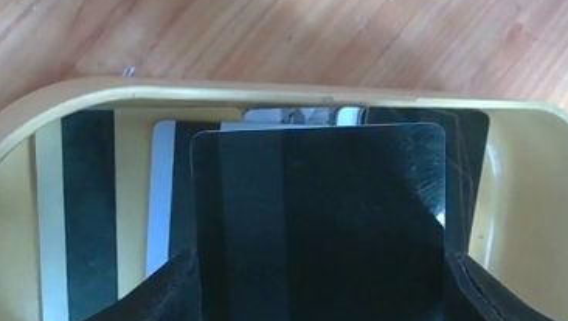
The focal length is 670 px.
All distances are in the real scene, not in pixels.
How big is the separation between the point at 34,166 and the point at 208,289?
0.055 metres

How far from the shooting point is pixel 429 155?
0.140 meters

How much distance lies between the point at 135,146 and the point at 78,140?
0.014 m

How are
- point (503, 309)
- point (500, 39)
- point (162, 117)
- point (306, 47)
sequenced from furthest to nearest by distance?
point (500, 39)
point (306, 47)
point (162, 117)
point (503, 309)

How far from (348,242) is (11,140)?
7.2 centimetres

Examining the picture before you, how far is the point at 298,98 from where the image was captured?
0.554 feet

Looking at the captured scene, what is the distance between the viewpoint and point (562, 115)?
200 millimetres

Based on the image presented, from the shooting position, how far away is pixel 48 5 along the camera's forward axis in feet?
0.549

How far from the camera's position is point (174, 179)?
18.1 centimetres

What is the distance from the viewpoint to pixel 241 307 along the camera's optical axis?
144 millimetres

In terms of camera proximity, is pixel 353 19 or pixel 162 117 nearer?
pixel 162 117

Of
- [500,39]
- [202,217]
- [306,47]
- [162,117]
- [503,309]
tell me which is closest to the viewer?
[503,309]

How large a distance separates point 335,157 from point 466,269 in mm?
35

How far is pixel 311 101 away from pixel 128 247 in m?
0.061

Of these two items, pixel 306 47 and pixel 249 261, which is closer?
pixel 249 261

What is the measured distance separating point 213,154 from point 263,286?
0.099ft

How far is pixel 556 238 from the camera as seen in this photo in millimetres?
228

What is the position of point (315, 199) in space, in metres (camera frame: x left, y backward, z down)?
(-0.007, -0.141, 0.008)

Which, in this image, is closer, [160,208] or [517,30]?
[160,208]

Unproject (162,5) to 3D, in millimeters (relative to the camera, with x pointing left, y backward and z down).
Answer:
(32, -180, -41)

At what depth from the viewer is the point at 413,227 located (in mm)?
143

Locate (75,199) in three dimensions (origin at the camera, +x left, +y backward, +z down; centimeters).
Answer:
(5.1, -17.0, 1.0)

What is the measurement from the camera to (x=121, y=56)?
0.178 m
